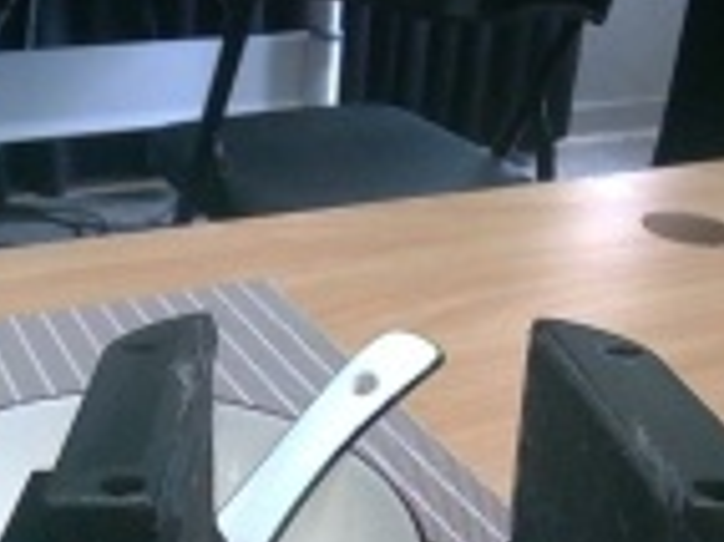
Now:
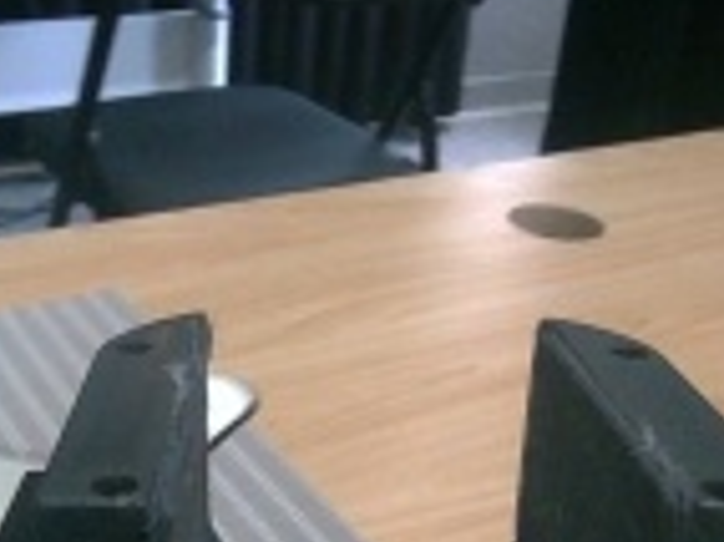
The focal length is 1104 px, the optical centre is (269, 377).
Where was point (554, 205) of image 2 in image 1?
[686, 211]
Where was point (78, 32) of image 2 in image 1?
[197, 52]
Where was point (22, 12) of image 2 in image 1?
[142, 33]
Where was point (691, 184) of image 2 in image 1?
out of view
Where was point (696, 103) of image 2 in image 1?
out of view
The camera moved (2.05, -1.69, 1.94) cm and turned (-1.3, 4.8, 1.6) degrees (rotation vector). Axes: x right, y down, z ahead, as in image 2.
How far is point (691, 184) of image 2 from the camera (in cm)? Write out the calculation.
Match in image 1: out of view, so can't triangulate
Depth by eye ≈ 63.7 cm
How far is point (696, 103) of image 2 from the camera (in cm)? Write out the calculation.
Match in image 1: out of view, so can't triangulate
Depth by eye ≈ 159.9 cm
